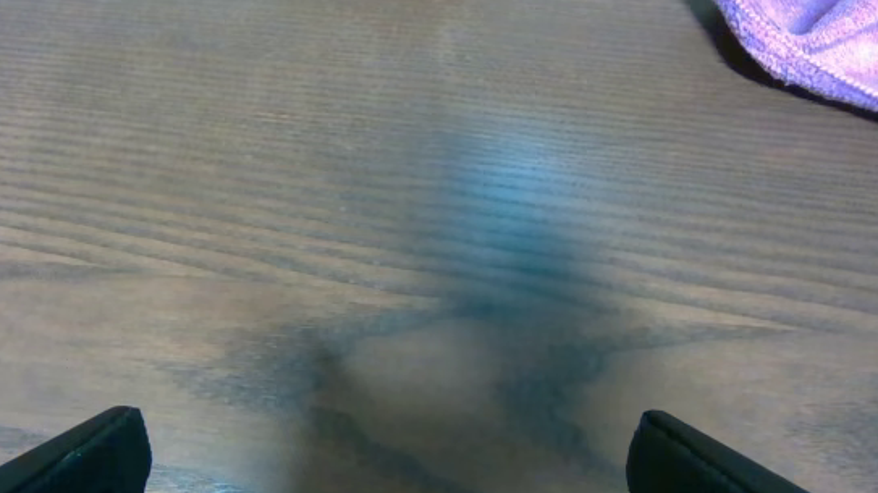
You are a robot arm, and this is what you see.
Give me the range from the camera to the purple cloth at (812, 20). [centimetres] Tell me briefly.
=> It's roughly 25.0 cm from the lens.
How far apart sideways are the gripper tips and the purple cloth, and in what direction? [centimetres] Tell me briefly.
=> 20.6 cm to the right, more or less.
